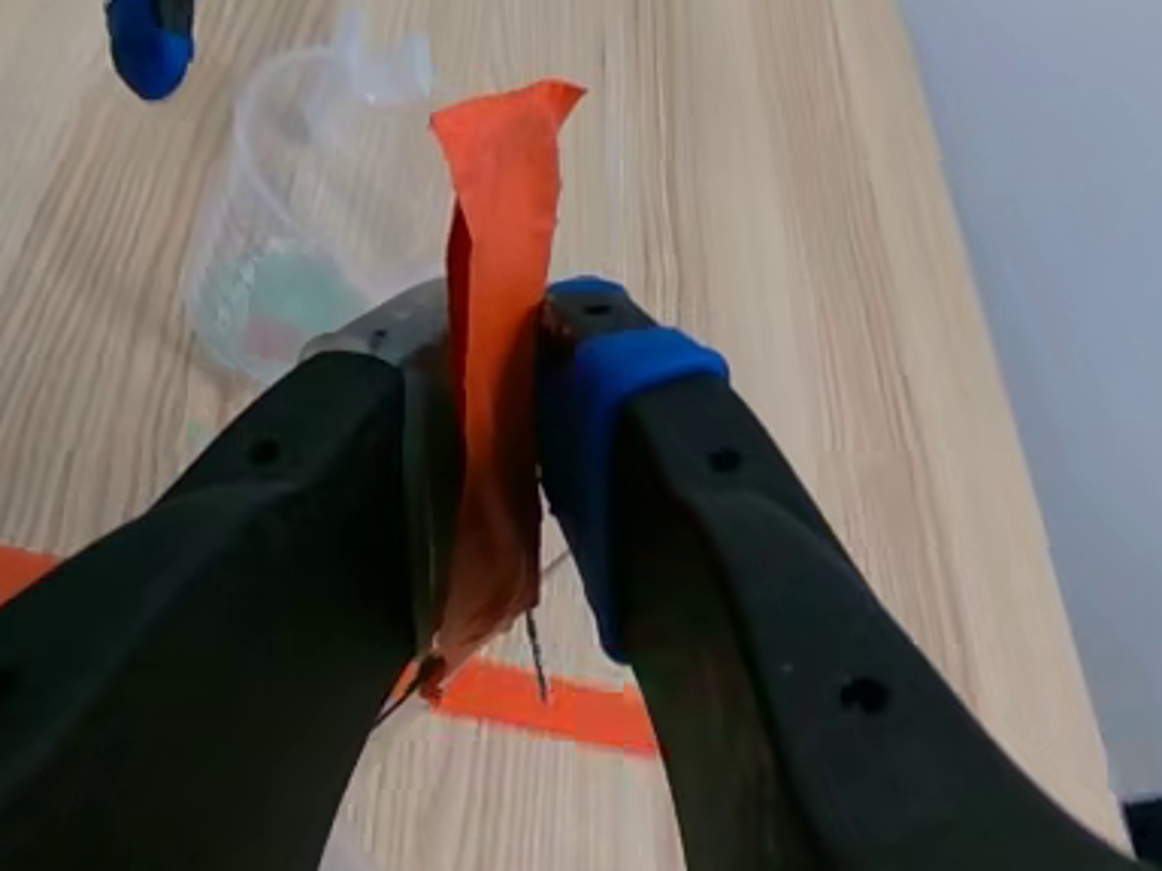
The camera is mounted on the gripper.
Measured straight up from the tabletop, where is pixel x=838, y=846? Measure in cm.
It's 28.7 cm up.
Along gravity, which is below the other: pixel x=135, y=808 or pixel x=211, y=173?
Pixel x=211, y=173 is lower.
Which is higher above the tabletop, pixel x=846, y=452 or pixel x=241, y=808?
It's pixel x=241, y=808.
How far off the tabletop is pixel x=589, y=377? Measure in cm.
It's 26.1 cm up.
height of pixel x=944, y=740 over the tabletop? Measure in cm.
Its height is 28.8 cm.
